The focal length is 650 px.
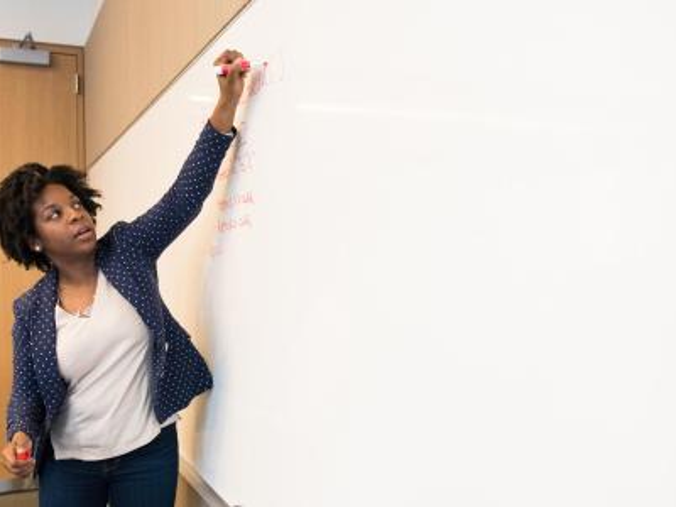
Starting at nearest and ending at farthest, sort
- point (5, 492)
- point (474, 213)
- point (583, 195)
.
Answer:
1. point (583, 195)
2. point (474, 213)
3. point (5, 492)

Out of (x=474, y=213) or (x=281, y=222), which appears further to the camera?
(x=281, y=222)

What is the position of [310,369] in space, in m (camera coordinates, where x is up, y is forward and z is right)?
(-0.17, 0.97, -0.04)

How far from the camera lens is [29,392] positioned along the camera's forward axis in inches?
54.1

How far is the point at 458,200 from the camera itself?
69 cm

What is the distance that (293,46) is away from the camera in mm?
1019

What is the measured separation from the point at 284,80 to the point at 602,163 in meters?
0.62

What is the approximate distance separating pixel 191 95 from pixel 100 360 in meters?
0.63

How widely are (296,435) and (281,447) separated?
64 millimetres

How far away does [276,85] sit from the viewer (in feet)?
3.54

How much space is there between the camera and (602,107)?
540 millimetres

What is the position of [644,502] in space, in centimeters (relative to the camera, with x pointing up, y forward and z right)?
(-19, 52, 23)

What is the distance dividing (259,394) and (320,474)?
0.79 feet

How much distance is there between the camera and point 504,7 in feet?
2.07

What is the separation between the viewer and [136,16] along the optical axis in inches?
82.4

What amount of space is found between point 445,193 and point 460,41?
157 millimetres

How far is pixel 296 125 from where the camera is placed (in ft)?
3.32

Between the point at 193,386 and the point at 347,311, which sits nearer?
the point at 347,311

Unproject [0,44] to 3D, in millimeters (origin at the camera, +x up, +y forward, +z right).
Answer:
(1056, 3167, -1704)

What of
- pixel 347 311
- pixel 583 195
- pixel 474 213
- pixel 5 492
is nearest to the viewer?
pixel 583 195

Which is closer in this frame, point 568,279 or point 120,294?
point 568,279

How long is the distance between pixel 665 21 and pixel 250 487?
0.97m

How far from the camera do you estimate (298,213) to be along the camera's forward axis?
3.31ft
